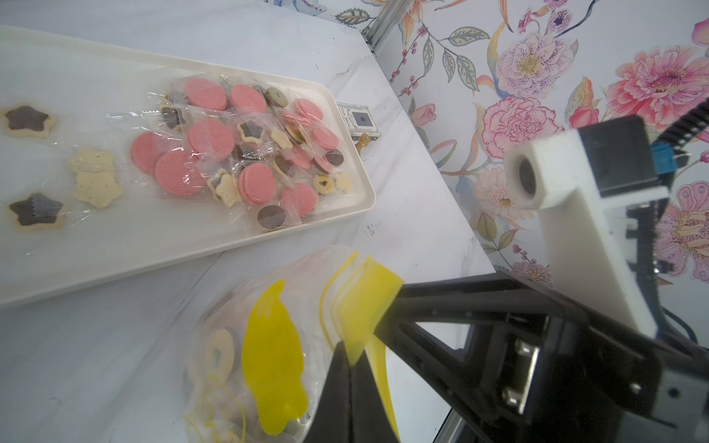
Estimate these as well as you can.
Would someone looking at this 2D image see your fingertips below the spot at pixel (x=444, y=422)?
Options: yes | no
no
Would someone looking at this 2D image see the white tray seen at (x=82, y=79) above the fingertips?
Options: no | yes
yes
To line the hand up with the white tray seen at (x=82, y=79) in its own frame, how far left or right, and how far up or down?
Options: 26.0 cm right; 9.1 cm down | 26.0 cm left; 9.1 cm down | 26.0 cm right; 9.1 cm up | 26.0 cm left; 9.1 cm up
26.0 cm left; 9.1 cm up
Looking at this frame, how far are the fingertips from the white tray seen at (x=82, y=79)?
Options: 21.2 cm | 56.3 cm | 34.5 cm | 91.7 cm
34.5 cm
